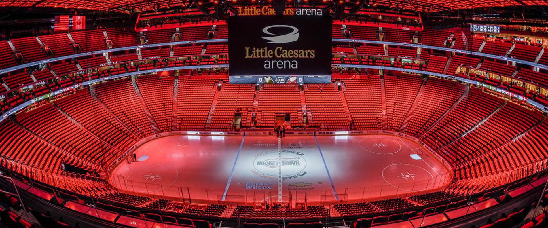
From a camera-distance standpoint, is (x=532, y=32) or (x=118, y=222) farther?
(x=532, y=32)

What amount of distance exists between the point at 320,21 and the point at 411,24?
59.7ft

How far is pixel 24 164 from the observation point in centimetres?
2091

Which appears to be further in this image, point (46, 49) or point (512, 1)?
point (46, 49)

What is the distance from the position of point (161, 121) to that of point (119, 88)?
292 inches

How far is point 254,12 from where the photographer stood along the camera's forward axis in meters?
19.6

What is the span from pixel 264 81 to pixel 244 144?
10.3 meters

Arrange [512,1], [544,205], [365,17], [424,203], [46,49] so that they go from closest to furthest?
[544,205] < [424,203] < [512,1] < [46,49] < [365,17]

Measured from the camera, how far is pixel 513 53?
30.3 m

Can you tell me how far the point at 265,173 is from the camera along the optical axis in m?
24.2

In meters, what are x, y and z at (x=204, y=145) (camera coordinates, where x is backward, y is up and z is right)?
(-29.91, -2.91, -6.49)

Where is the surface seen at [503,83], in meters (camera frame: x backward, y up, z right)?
(-29.77, 2.84, 21.29)

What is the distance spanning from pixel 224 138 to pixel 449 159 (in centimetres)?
2009

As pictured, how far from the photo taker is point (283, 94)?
121 feet

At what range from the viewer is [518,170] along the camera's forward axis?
62.5 feet

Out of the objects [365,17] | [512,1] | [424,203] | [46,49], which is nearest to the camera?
[424,203]

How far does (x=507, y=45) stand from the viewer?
31.8 metres

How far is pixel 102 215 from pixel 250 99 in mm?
26455

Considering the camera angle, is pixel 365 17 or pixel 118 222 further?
pixel 365 17

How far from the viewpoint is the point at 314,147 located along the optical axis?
29.3m

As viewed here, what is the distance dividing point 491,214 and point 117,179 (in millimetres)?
22731

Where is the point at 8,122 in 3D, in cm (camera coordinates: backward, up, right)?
(-2533, -69, -2095)

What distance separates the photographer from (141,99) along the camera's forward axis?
35656mm
